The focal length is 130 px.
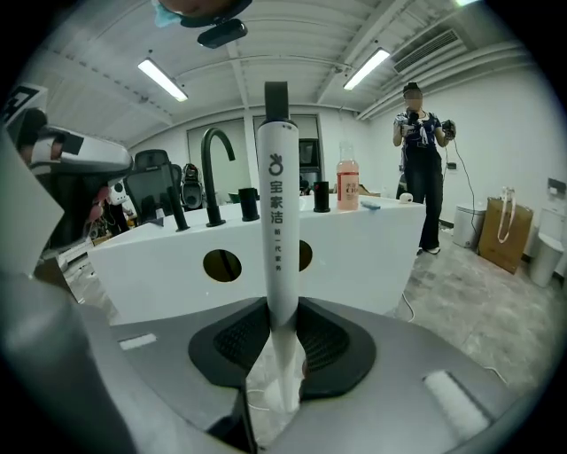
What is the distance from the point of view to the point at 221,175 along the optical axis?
117.81 inches

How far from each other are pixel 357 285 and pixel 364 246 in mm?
148

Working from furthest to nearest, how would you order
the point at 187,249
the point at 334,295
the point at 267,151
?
the point at 334,295 → the point at 187,249 → the point at 267,151

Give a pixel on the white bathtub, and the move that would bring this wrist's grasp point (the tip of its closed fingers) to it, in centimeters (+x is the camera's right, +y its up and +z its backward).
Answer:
(373, 252), offset (29.9, -2.2, -27.7)

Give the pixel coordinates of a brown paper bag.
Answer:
[505,233]

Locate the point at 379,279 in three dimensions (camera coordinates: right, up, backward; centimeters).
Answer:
(36.6, -19.2, -42.7)

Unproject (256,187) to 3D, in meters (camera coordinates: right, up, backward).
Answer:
(-0.650, 1.005, -3.111)

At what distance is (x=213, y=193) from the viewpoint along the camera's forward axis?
31.4 centimetres

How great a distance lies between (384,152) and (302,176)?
7.110 feet

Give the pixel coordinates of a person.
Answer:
(423, 163)

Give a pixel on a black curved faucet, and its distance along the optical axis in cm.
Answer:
(208, 177), 29.8 cm

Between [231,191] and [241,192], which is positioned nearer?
[241,192]

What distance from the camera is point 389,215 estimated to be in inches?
14.07

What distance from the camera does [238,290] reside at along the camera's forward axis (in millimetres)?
353

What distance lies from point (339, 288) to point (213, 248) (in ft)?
1.316

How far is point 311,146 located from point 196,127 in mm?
2928

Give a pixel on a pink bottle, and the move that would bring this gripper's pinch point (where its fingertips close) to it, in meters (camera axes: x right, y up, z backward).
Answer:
[348, 188], offset (0.182, 0.162, -0.223)

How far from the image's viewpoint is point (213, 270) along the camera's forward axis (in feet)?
1.091

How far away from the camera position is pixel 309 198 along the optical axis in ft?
3.208

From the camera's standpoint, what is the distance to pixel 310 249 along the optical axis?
0.349 meters

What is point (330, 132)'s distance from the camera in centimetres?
278.4

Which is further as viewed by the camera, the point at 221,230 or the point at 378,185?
the point at 378,185
